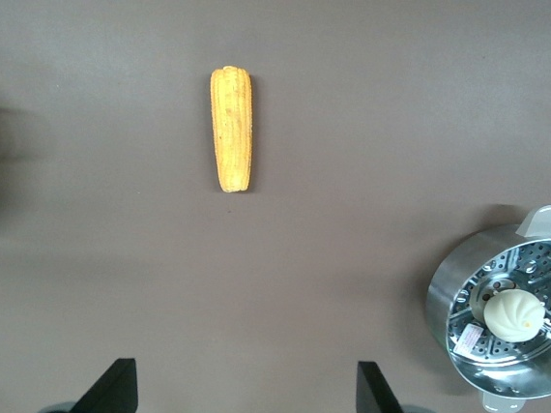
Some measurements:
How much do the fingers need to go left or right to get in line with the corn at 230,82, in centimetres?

left: 4.0

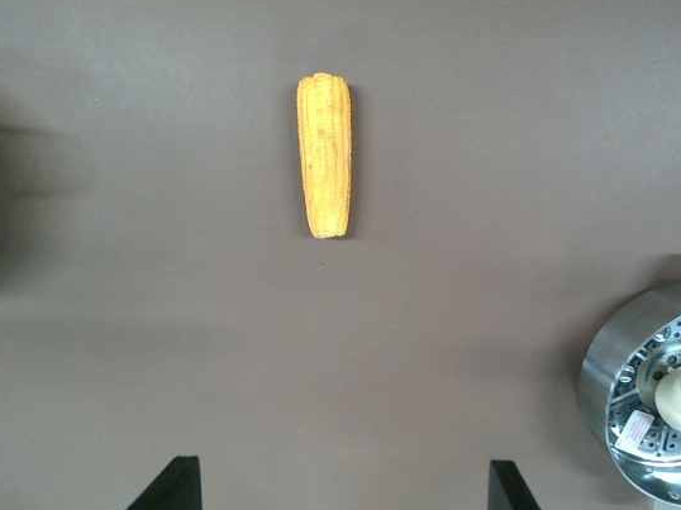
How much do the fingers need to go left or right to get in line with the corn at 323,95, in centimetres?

left: 4.0

